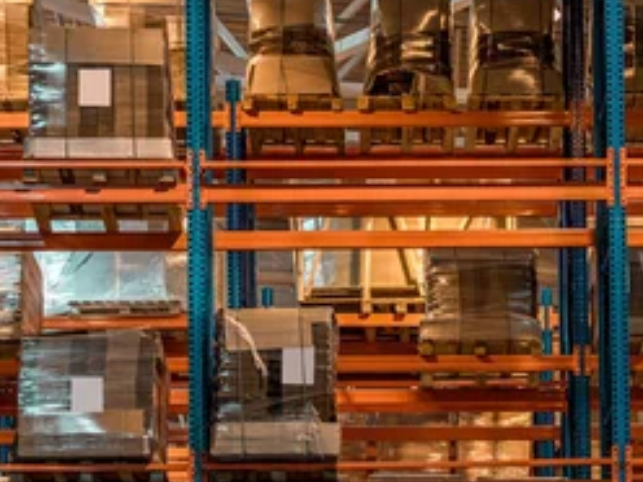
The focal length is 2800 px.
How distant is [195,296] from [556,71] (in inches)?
151

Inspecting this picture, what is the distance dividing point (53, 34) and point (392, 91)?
3544mm

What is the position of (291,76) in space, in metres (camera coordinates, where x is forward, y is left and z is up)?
(19.56, 0.21, 1.15)

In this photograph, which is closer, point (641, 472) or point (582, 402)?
point (582, 402)

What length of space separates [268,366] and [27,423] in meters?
1.40

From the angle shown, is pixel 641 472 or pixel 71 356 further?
pixel 641 472

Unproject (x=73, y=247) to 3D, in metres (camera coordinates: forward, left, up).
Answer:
(17.15, 1.52, -0.04)

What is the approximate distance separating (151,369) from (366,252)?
5022mm

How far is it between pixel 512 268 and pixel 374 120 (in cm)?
152

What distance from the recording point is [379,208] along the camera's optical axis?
55.5 feet

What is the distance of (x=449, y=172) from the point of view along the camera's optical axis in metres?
17.0

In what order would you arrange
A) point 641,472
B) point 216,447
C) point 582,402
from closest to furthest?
point 216,447
point 582,402
point 641,472

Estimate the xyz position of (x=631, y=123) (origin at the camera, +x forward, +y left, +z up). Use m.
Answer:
(19.13, -2.11, 0.80)

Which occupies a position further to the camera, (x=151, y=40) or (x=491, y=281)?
(x=491, y=281)

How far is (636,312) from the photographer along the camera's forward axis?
19848mm

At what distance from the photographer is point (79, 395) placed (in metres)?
15.7

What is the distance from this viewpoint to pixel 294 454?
51.3ft

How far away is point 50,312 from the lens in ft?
68.3

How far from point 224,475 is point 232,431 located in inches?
14.9

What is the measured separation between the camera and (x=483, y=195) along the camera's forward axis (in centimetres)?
1629

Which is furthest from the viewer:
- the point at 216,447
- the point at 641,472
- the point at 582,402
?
the point at 641,472

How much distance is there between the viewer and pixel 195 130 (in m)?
16.0

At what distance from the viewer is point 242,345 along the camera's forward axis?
15.8 m
